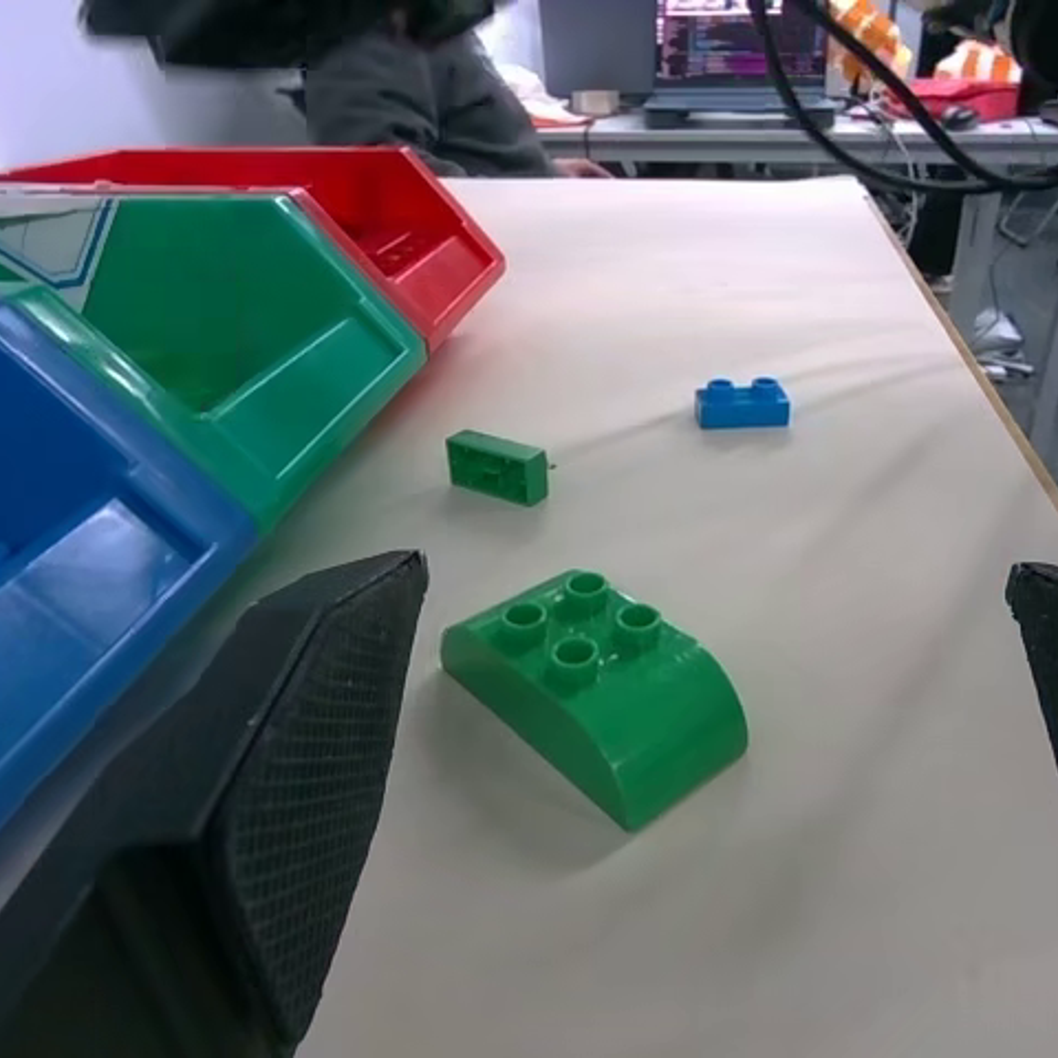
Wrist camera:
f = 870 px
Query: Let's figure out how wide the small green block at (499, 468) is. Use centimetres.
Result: approximately 1.8 centimetres
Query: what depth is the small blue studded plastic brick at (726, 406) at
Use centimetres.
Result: approximately 30.3 centimetres
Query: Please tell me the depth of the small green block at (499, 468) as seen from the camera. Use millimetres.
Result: approximately 263 millimetres
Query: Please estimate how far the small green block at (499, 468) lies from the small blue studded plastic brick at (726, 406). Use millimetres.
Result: approximately 86 millimetres
